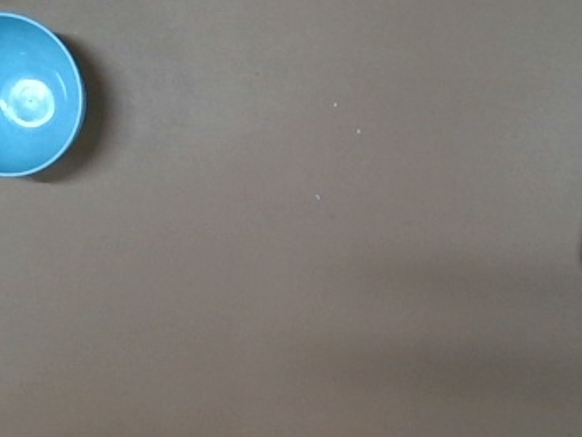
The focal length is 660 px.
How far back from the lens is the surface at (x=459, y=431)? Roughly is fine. 25 inches, roughly.
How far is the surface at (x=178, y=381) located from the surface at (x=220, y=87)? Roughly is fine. Approximately 11 inches.
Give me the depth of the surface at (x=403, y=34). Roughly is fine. Maybe 24 inches.
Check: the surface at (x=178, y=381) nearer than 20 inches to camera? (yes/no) No
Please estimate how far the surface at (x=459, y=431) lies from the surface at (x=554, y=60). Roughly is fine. approx 14 inches
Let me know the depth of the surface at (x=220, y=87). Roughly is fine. Maybe 24 inches.
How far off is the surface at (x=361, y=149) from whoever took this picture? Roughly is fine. It's 24 inches away.
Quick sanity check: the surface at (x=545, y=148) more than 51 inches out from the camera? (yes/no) No
